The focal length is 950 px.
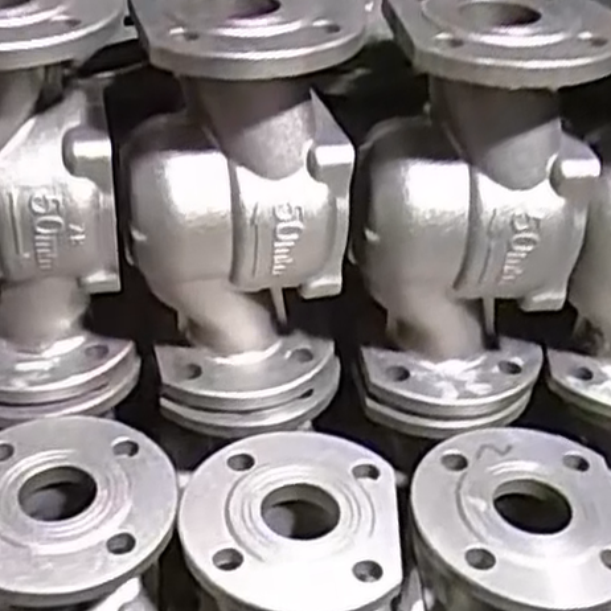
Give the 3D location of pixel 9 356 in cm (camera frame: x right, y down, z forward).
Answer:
(-22.6, 3.9, 71.1)

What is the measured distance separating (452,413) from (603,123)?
0.227 m

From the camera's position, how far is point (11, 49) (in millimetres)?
544

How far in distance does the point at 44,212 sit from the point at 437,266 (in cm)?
26.8

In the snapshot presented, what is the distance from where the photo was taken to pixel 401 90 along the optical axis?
0.750m

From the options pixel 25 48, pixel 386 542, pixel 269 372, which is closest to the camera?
pixel 25 48

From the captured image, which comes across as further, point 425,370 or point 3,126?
point 425,370

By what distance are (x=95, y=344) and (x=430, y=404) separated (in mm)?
262

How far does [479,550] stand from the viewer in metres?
0.617

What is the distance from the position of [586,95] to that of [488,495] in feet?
0.898

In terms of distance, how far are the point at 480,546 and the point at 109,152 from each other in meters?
0.354

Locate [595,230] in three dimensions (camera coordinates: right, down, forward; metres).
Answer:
(0.195, -0.050, 0.653)

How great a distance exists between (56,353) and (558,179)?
39.1 cm

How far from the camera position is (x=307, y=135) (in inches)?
24.73

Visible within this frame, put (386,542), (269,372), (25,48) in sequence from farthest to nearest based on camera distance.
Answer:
(269,372)
(386,542)
(25,48)

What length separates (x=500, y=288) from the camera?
674 millimetres

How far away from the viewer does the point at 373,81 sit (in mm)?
735

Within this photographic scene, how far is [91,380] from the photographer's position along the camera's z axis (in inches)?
27.58

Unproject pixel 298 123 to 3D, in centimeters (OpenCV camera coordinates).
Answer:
(-0.5, -11.7, 61.7)

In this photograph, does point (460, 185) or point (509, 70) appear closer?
point (509, 70)

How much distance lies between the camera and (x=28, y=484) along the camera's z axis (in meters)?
0.648

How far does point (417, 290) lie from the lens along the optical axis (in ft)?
2.222
